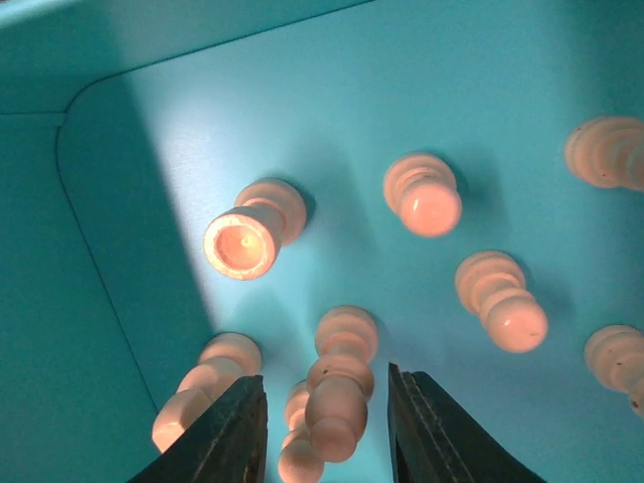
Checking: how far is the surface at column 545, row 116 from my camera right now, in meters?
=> The camera is 0.096 m from the surface at column 545, row 116.
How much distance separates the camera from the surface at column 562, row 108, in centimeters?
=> Roughly 9.5 cm.
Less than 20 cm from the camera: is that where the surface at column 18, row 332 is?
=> Yes.
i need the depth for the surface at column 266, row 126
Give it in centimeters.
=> The camera is 10.3 cm from the surface at column 266, row 126.
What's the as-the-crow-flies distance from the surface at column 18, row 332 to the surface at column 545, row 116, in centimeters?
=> My estimate is 12.3 cm.
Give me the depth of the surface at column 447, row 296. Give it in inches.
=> Approximately 4.4 in.
